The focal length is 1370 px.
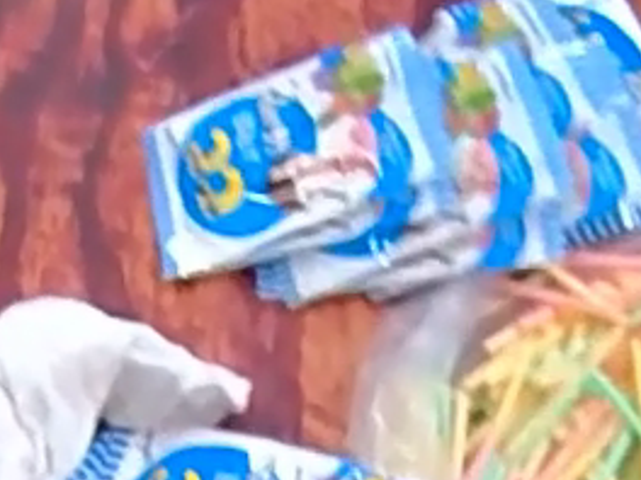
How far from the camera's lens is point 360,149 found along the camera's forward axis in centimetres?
46.2

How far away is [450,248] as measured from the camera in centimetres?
46.5

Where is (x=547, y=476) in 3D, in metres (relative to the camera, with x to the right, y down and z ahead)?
(0.071, 0.074, 0.431)

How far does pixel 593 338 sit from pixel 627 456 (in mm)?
39

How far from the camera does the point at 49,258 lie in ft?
1.57

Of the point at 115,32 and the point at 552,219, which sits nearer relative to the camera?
the point at 552,219

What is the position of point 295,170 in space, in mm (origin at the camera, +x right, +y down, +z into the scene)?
(-9, -23, 467)

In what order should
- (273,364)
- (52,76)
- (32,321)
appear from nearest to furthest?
(32,321) → (273,364) → (52,76)

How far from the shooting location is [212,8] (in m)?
0.54

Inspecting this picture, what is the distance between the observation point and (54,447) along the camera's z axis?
0.41m

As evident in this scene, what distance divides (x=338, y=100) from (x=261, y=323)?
82 mm

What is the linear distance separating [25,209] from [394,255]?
0.13 meters

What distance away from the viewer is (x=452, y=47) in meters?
0.50

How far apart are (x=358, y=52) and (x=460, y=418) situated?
133 millimetres

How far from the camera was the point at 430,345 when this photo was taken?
44.1 cm

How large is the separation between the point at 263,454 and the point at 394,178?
10.4 centimetres

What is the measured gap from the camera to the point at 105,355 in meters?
0.41

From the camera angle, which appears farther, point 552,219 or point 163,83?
point 163,83

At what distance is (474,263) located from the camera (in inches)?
18.33

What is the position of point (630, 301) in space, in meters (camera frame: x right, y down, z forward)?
(0.100, 0.020, 0.451)

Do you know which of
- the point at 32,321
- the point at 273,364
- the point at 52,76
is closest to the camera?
the point at 32,321

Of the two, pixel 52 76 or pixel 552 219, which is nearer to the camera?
pixel 552 219

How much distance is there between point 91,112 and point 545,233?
171 mm
